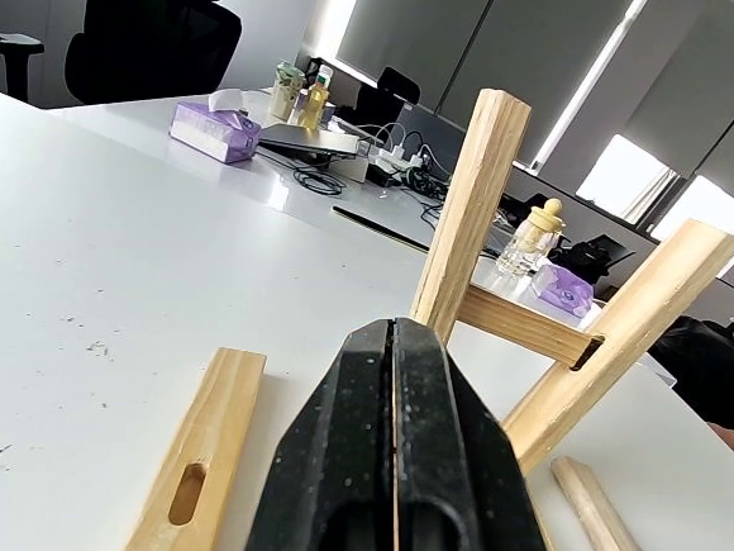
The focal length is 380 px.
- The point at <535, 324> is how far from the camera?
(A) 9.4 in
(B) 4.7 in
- A
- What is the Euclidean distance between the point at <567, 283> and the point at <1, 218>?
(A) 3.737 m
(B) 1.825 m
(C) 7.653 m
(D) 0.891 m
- D
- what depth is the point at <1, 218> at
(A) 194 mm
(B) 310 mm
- B
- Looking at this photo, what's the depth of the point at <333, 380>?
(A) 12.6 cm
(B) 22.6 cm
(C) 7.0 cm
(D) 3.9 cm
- C
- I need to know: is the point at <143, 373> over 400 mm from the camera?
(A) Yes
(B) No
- B
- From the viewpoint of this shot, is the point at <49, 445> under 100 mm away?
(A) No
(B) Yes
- A
